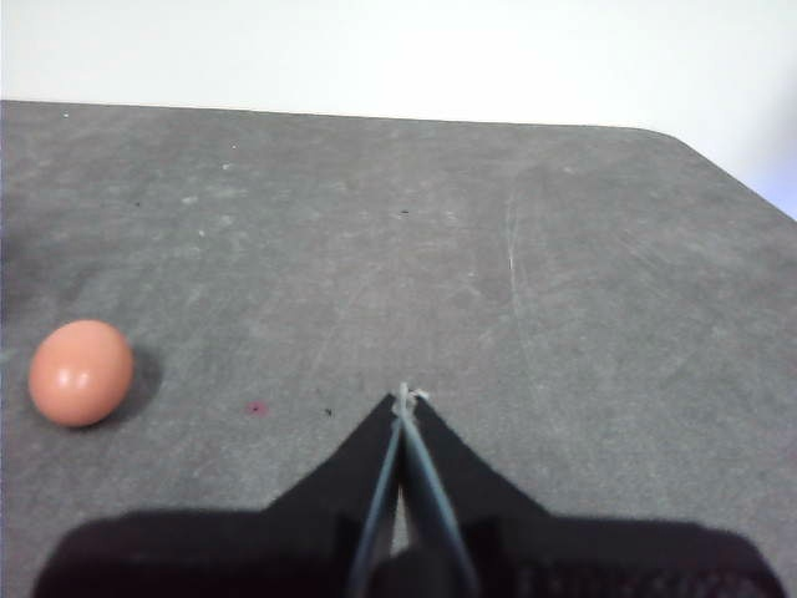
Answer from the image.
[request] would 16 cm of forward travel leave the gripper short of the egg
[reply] No.
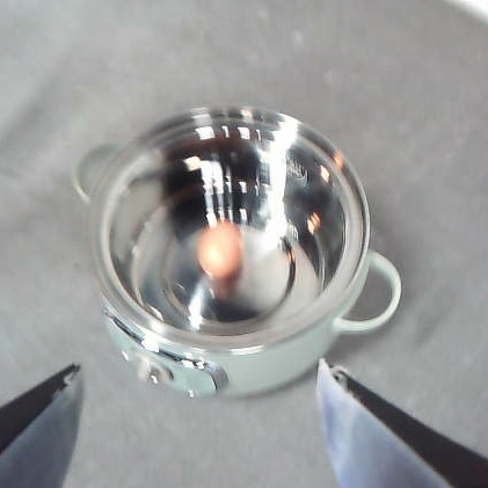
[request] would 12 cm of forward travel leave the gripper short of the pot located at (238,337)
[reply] Yes.
